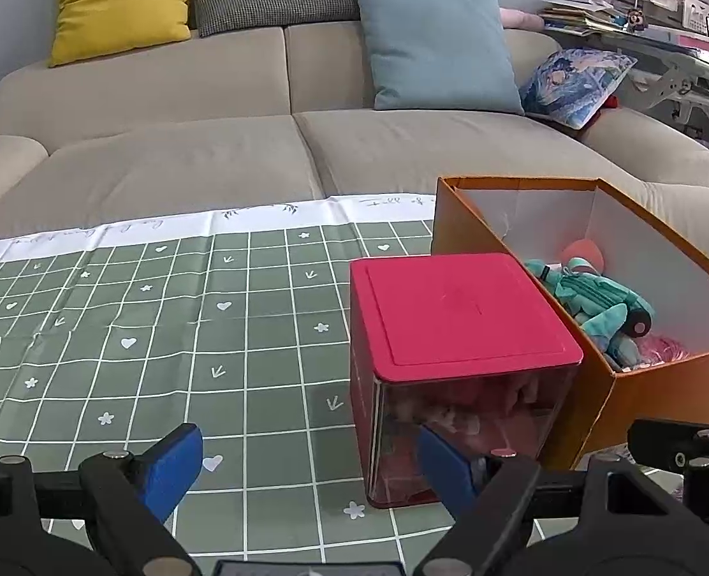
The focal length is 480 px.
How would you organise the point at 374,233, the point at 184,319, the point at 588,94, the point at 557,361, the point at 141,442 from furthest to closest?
the point at 588,94, the point at 374,233, the point at 184,319, the point at 141,442, the point at 557,361

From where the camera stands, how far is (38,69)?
3.541 ft

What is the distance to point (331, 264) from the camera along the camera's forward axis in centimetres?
53.4

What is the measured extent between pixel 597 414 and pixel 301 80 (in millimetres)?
1225

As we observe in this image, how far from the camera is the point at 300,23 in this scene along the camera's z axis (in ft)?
3.99

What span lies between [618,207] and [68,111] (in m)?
1.34

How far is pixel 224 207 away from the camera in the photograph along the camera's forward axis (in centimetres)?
68.4

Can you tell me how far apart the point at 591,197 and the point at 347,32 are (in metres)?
0.99

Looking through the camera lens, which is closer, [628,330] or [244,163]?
[628,330]

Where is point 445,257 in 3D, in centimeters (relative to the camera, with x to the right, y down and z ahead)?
(6.1, -2.1, 31.4)

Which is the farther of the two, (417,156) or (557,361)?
(417,156)

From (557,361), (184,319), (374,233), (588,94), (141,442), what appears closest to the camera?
(557,361)

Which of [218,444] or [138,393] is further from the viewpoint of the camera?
[138,393]

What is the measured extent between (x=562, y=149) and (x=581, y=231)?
532mm

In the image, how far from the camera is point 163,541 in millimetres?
61

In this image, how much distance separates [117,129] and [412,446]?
1255 millimetres

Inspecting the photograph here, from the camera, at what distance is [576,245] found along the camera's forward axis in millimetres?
492

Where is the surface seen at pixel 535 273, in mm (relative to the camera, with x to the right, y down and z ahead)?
(185, -17, 461)

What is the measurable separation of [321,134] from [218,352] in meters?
0.69

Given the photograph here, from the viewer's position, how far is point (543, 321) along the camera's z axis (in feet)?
0.84

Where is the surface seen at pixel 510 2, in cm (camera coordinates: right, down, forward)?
(56.5, -100.1, 138.9)

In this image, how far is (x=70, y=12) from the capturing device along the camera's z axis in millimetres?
1039

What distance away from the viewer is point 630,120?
1048 millimetres
